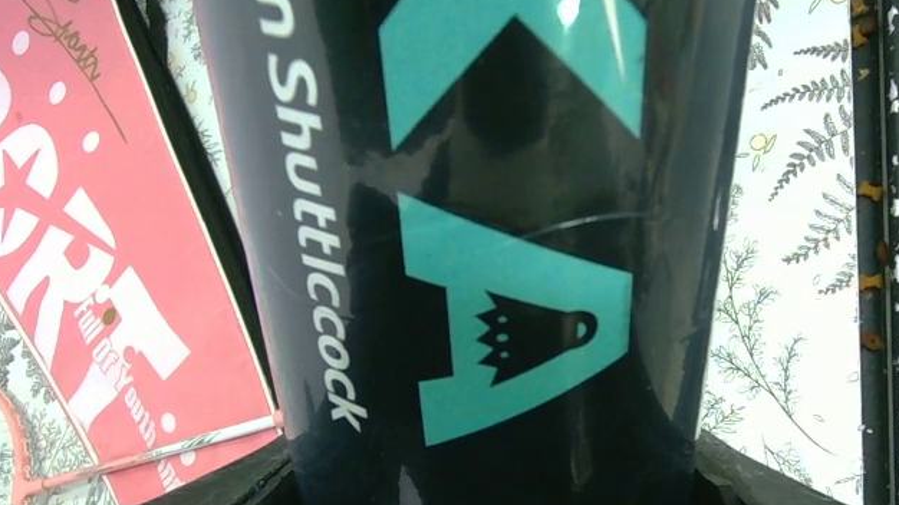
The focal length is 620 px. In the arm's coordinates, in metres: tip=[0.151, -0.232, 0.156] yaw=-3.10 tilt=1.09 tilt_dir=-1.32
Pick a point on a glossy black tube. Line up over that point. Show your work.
Glossy black tube: at (480, 134)
Where the gripper would land: (506, 418)
Gap right in the picture ≈ 0.036 m (measured in the arm's xy plane; from this camera angle, the point appears left of the landing spot)
Gap up in the picture ≈ 0.020 m
Picture right, in the arm's axes = (cos(yaw), sin(yaw)) = (cos(-3.10), sin(-3.10)) = (-0.999, -0.042)
Picture up, in the arm's axes = (-sin(yaw), cos(yaw)) = (0.042, -0.999)
Move = gap right × picture right + gap up × picture up = 0.036 × (-0.999, -0.042) + 0.020 × (0.042, -0.999) = (-0.035, -0.021) m
Goal = tip + move = (0.151, -0.232) + (-0.035, -0.021) = (0.116, -0.253) m
Distance to move = √((-0.035)² + (-0.021)²) = 0.041 m
Already lined up (within 0.02 m)? 0.041 ≥ 0.02, so no
